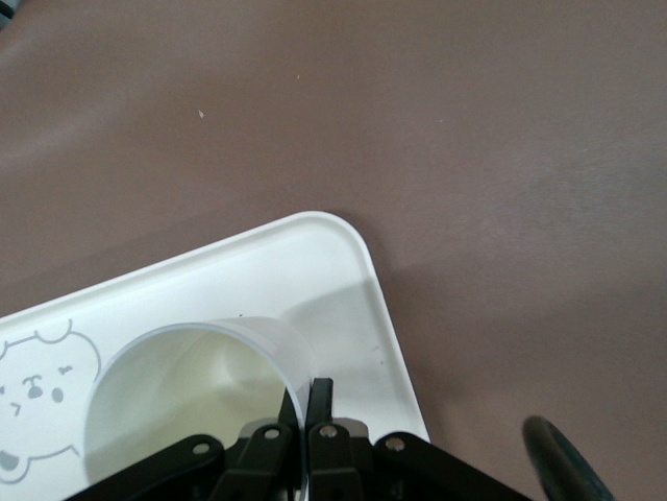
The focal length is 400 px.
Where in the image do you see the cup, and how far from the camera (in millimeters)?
(178,397), 183 millimeters

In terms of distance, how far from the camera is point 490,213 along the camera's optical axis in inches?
8.79

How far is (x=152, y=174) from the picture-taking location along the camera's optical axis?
25.4 centimetres

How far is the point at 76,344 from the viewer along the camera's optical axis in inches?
10.23

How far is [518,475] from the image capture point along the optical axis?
0.714 ft

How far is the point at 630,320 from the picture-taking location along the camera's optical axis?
0.692ft

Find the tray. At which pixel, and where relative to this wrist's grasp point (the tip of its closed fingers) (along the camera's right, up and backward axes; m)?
(314, 271), offset (-0.002, 0.048, -0.070)

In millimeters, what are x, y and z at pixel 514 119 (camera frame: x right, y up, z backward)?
(99, 73, -222)

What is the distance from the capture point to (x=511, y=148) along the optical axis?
222mm

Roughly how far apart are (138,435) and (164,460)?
6.6cm

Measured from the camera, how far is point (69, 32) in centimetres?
26.4

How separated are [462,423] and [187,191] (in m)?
0.212

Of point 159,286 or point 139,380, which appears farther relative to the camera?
point 159,286

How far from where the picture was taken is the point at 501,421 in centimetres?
22.0

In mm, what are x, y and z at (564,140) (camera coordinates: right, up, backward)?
(124, 61, -218)

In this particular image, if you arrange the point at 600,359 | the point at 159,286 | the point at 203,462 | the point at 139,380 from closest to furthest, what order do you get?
the point at 203,462 → the point at 139,380 → the point at 600,359 → the point at 159,286

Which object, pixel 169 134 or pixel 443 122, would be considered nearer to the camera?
pixel 443 122

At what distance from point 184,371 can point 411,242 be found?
0.444 feet

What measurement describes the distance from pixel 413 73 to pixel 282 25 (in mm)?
85
